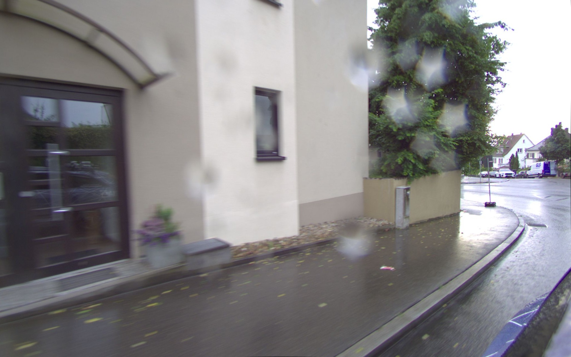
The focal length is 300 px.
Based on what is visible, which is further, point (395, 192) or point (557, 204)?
point (557, 204)

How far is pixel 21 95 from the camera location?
318 cm

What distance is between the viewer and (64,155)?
11.4 ft

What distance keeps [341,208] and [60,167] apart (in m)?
6.20

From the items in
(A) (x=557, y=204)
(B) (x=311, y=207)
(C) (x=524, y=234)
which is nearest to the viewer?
(B) (x=311, y=207)

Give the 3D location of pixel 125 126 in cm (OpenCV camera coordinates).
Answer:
(-205, -61, 387)

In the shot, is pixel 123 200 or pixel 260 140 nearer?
pixel 123 200

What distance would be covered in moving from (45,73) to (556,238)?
410 inches

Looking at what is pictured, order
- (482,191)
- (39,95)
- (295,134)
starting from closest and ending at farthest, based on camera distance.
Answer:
1. (39,95)
2. (295,134)
3. (482,191)

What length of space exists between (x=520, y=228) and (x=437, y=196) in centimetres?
246

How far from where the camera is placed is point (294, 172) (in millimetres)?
6684

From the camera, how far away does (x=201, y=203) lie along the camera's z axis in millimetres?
4545

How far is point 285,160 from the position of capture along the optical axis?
576 cm

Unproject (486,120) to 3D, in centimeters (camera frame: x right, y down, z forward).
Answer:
(740, -189, 1067)

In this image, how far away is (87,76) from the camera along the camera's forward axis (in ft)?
11.5

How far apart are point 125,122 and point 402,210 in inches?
270

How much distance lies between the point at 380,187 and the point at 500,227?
3.41m

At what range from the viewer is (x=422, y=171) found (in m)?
9.32

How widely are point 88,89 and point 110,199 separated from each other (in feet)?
4.41

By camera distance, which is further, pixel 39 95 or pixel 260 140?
pixel 260 140

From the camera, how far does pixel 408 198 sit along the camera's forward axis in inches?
311

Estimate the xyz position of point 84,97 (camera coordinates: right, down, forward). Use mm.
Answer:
(-2388, -907, 3577)

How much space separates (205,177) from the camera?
15.2ft
